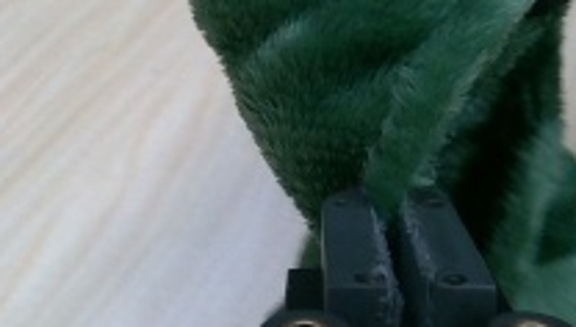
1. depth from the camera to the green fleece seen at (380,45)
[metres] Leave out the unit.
0.102
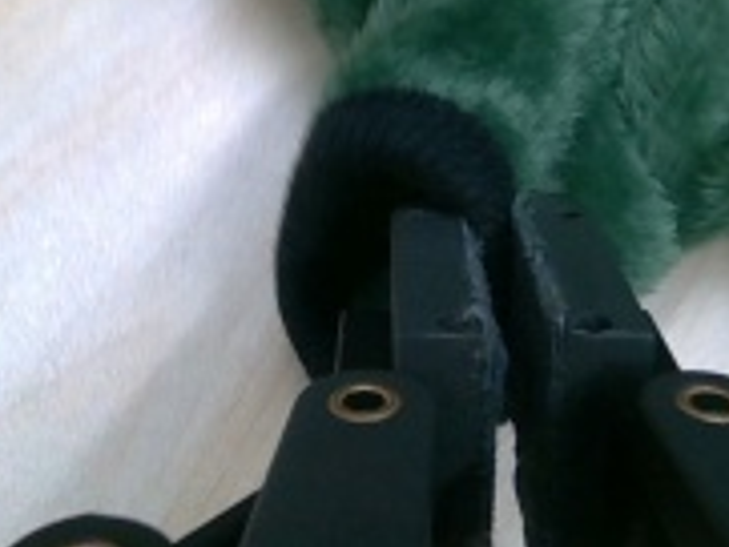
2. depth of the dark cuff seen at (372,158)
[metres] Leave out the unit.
0.094
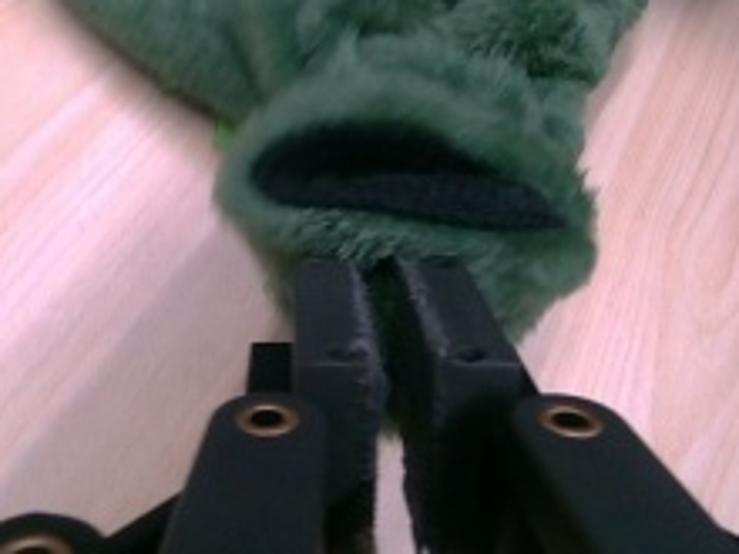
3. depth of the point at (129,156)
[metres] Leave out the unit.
0.164
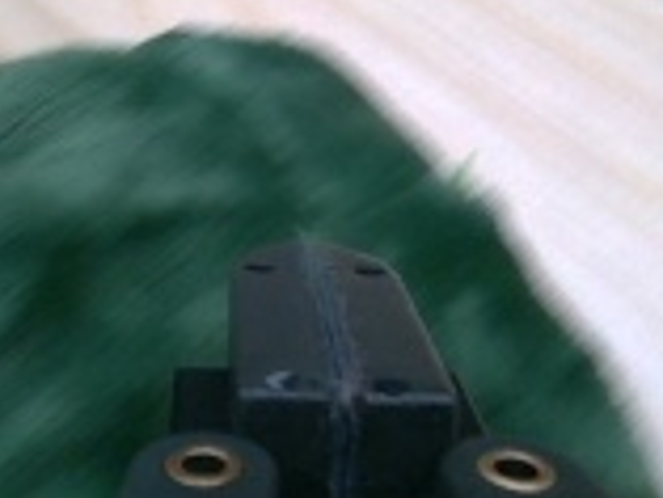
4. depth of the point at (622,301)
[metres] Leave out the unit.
0.222
